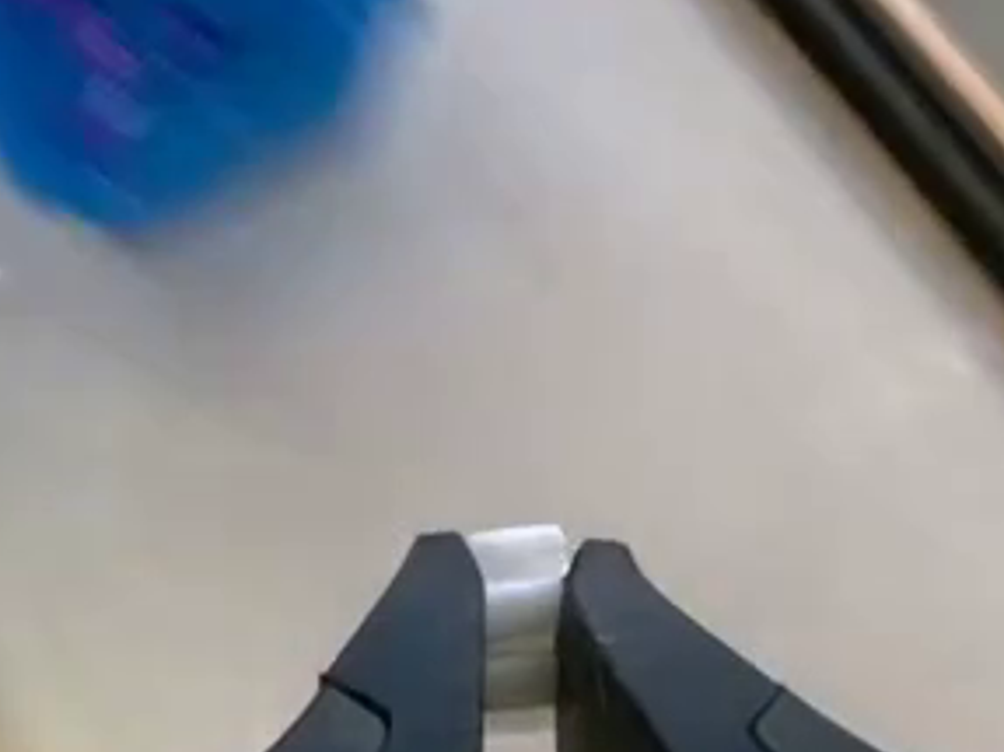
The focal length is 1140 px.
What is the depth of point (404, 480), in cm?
31.5
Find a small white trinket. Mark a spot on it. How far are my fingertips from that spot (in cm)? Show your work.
Where the fingertips would meet: pixel (552, 610), depth ≈ 10.9 cm
Small white trinket: pixel (519, 596), depth ≈ 10.2 cm
Forward = object depth - fingertip depth = 10.2 - 10.9 = -0.7 cm
Right of the fingertips ≈ -0.4 cm
Down from the fingertips ≈ -0.2 cm
Distance = √(forward² + right² + down²) = √((-0.7)² + (-0.4)² + (-0.2)²) = 0.8 cm
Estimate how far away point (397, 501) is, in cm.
31.3
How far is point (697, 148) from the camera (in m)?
0.341
